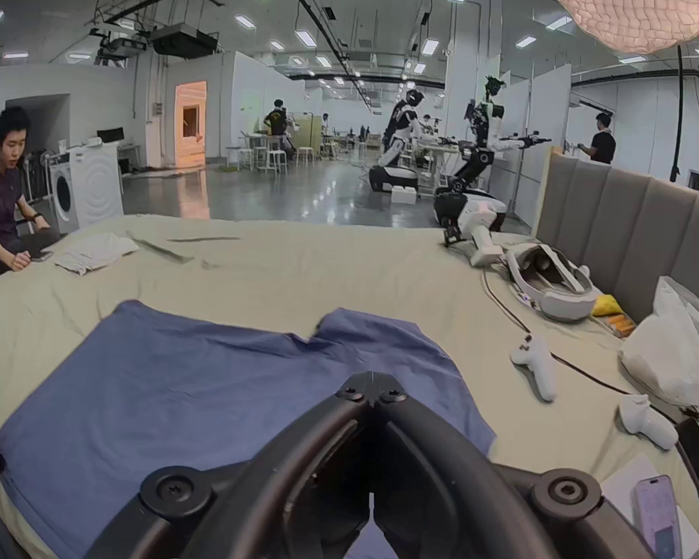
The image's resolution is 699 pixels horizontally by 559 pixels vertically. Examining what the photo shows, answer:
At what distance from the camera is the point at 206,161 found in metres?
6.251

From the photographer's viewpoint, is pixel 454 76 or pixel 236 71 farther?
pixel 236 71

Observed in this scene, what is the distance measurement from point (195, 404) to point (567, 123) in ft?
9.712

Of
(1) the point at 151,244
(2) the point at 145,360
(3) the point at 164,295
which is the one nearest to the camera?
(2) the point at 145,360

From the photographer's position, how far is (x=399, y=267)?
0.721 m

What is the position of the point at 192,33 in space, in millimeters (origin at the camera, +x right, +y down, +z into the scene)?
(-3759, -5345, 4113)

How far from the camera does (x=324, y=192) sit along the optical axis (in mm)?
3755

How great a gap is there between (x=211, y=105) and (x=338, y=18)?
3.931 meters

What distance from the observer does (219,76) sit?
530.1 centimetres

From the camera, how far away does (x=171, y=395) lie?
336 mm

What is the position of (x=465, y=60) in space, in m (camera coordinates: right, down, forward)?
(2.276, -4.407, 4.238)

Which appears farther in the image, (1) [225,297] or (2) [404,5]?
(2) [404,5]

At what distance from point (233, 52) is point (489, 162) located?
21.754 ft

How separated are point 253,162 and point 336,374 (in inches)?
241.40

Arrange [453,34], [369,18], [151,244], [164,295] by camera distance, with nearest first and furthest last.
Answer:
1. [164,295]
2. [151,244]
3. [453,34]
4. [369,18]

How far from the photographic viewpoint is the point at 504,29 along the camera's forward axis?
3971 mm

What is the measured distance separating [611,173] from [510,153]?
126.37 inches

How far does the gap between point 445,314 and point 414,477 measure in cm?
50.7

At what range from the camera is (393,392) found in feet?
0.306

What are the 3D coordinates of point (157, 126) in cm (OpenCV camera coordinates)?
(-509.5, -374.9, 556.8)

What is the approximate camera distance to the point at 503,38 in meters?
4.145

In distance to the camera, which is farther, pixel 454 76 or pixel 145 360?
pixel 454 76

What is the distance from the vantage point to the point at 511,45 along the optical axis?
4218 mm
